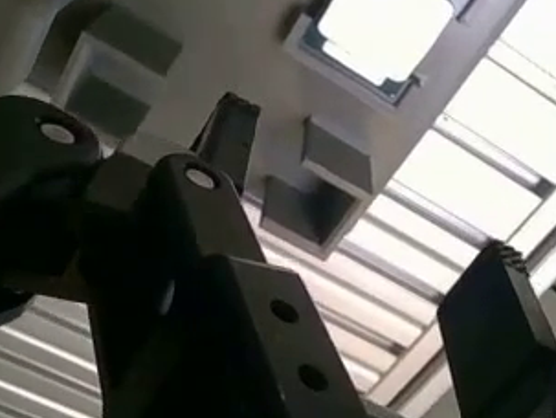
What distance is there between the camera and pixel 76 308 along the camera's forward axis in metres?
0.39

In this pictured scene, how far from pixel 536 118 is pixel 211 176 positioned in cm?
24.2

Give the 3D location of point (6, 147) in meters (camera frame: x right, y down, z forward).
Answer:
(-0.035, -0.008, 0.098)

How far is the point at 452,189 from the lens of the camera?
33.8 cm

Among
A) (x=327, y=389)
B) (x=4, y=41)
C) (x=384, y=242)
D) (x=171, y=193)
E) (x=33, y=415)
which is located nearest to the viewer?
(x=327, y=389)

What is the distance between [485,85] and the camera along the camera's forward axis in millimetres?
311

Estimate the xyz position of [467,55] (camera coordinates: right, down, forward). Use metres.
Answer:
(0.079, -0.064, 0.297)

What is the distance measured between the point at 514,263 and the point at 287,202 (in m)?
0.18

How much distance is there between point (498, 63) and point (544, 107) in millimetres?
30

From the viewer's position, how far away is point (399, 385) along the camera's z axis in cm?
40.1

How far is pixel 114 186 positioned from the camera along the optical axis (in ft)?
0.36

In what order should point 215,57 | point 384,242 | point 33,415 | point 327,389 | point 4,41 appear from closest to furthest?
point 327,389 → point 4,41 → point 215,57 → point 384,242 → point 33,415

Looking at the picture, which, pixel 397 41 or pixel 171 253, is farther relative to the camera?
pixel 397 41

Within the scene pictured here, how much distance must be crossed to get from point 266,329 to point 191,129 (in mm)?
250

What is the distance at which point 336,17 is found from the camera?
0.916 feet

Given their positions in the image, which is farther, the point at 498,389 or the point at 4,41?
the point at 4,41

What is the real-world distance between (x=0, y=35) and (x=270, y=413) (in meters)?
0.12

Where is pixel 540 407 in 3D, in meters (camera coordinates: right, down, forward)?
(0.040, 0.031, 0.107)

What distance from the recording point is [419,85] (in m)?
0.30

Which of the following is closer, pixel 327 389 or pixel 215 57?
pixel 327 389

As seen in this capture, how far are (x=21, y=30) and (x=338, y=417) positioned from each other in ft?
0.41

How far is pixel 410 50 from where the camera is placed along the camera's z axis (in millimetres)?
283

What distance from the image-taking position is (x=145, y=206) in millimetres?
106
